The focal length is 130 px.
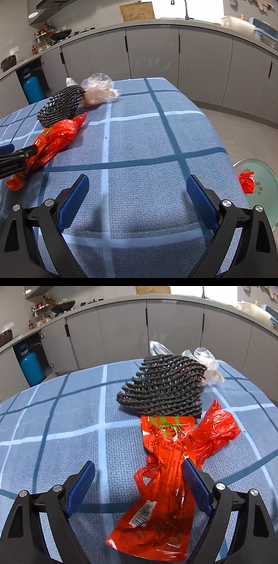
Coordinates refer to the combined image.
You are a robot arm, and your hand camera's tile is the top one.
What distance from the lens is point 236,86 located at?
2.733 ft

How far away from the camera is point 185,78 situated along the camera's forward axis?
3.205 feet

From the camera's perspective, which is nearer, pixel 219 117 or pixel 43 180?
pixel 43 180

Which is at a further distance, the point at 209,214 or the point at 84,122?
the point at 84,122

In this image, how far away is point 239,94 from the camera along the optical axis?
0.86m

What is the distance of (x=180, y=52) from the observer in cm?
83.8

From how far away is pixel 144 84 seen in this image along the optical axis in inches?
14.62

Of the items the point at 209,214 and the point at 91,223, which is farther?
the point at 91,223

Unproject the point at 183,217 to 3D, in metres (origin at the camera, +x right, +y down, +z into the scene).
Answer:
(0.050, 0.085, 0.120)

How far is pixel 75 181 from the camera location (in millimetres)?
96

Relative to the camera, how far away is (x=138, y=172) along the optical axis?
0.558ft

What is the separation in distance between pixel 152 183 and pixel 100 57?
1.28 metres

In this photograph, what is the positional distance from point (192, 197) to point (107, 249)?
10.2 cm

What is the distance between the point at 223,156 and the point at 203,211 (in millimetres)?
126

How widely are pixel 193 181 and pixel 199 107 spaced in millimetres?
1197

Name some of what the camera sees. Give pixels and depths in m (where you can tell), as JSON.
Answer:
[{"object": "red wrapper", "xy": [55, 139], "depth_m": 0.194}, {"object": "round teal basin", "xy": [265, 188]}, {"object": "blue gas cylinder", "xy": [31, 88], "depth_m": 1.266}]

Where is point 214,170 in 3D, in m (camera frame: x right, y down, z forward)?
(0.103, 0.043, 0.156)

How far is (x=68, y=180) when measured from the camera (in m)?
0.17
